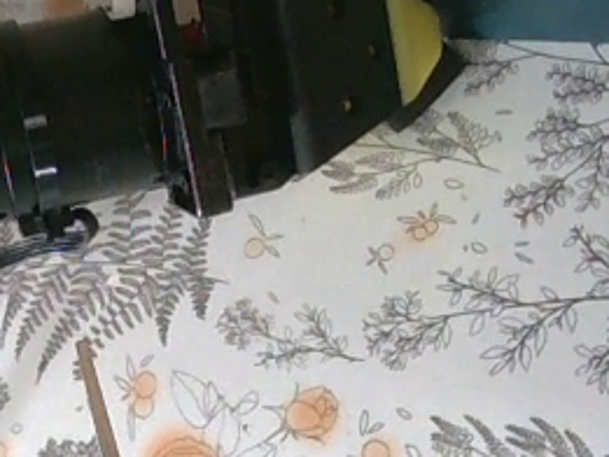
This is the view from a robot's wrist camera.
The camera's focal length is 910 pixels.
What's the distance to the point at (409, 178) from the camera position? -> about 0.313 metres
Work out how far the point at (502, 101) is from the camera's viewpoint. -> about 0.305 metres
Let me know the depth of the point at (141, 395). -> about 0.342 metres
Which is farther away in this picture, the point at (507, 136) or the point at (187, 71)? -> the point at (507, 136)
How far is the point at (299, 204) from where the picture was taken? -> about 0.332 metres
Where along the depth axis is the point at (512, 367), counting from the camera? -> about 0.276 metres
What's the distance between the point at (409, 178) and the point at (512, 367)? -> about 0.072 metres
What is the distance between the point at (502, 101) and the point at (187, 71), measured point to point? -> about 0.119 metres
